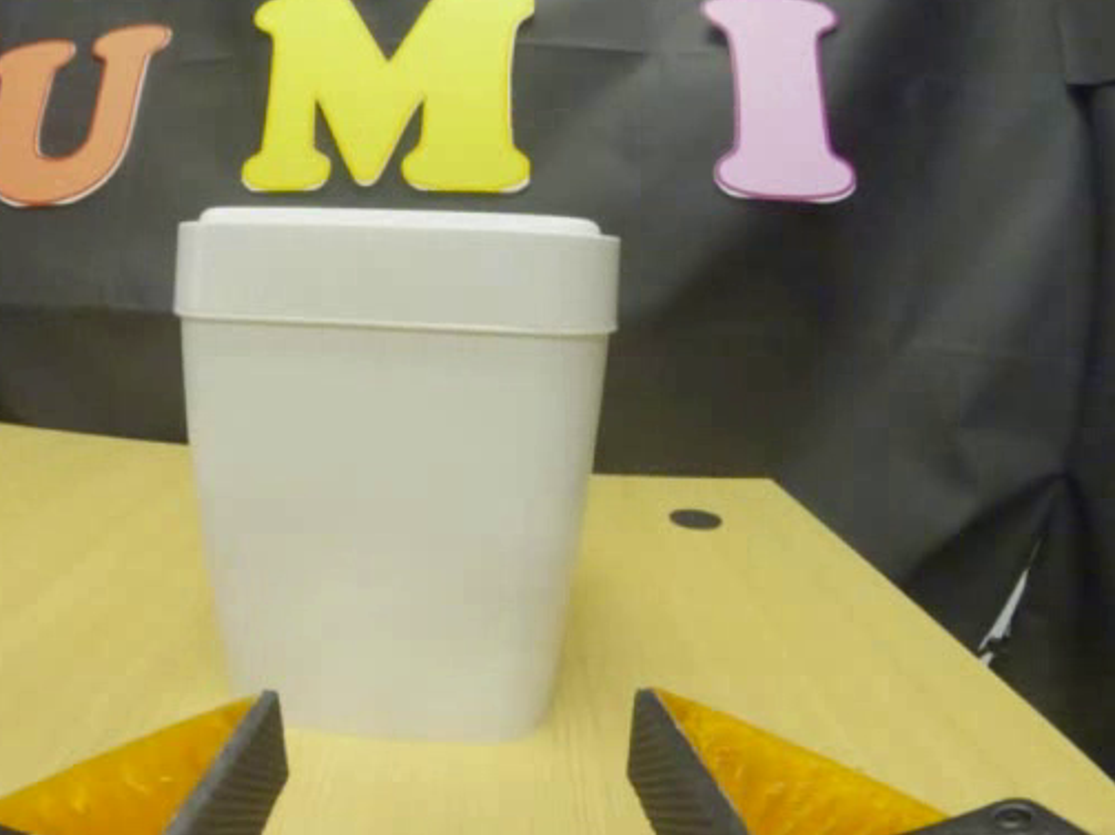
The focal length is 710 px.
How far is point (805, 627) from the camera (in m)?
0.470
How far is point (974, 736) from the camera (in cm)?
30.6
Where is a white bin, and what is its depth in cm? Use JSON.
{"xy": [389, 326], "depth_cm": 28.7}
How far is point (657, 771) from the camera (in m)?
0.125
